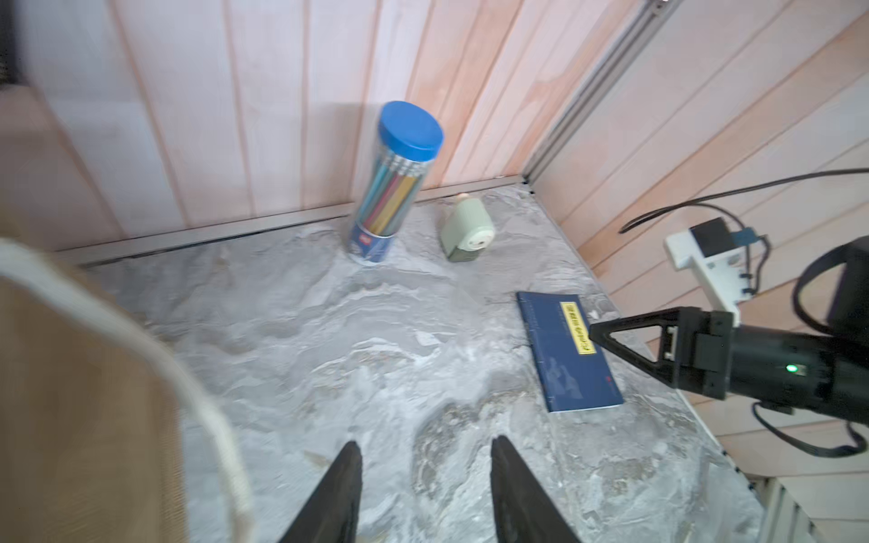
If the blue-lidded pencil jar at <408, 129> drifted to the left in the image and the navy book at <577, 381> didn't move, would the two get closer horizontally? No
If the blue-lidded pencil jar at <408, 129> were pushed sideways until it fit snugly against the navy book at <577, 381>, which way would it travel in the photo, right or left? Right
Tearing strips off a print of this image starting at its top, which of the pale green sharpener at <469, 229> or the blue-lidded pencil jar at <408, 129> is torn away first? The blue-lidded pencil jar
